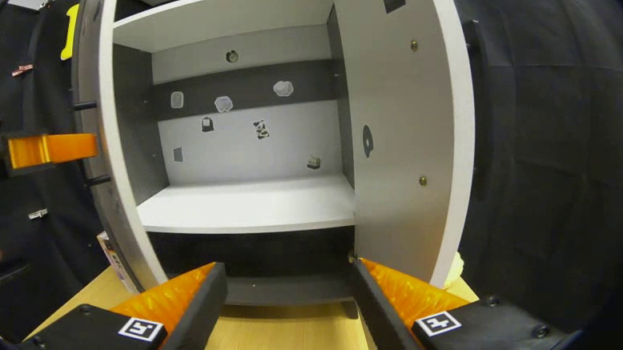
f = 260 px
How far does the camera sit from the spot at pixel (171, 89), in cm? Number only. 50.0
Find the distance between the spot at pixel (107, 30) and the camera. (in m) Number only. 0.132
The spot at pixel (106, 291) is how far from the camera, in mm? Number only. 442
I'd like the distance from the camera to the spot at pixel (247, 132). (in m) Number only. 0.545
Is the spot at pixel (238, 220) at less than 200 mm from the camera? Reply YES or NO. NO.
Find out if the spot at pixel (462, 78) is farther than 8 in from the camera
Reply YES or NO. NO.
